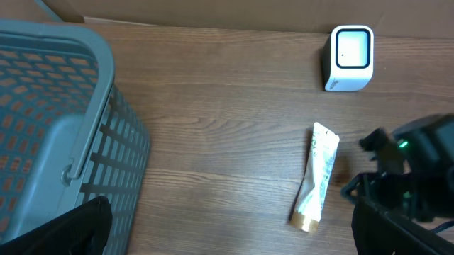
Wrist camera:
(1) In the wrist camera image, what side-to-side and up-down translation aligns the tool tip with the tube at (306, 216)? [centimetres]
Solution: Correction is 15.0 centimeters right and 27.1 centimeters down.
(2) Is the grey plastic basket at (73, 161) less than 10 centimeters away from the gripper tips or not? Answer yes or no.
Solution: No
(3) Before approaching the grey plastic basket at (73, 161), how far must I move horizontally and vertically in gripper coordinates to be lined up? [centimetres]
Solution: It's 15.5 centimeters left and 5.9 centimeters down in the gripper's frame.
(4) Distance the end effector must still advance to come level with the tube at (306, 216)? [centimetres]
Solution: 24.8 centimeters ahead.
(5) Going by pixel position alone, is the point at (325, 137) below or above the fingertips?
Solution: The point at (325, 137) appears above the fingertips in the photo.
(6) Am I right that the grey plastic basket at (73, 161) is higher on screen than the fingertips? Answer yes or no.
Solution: Yes.
